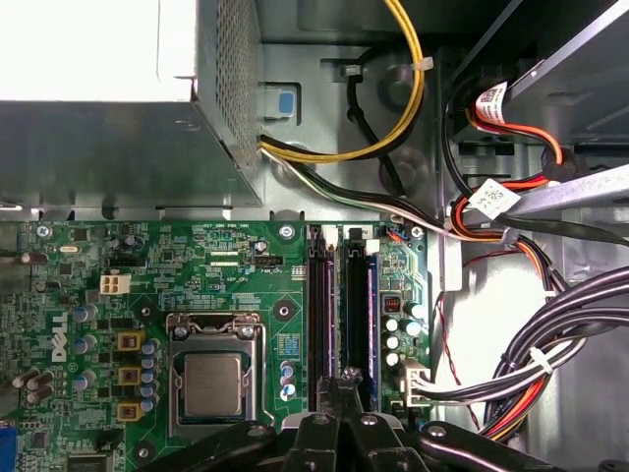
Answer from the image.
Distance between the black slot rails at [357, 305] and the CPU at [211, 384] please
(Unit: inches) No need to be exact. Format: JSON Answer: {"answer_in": 3}
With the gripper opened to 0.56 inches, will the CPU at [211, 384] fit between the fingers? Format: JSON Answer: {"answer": false}
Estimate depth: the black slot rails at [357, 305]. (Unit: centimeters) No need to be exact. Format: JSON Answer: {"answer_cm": 21}
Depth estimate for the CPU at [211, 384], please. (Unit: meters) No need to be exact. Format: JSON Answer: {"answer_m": 0.20}
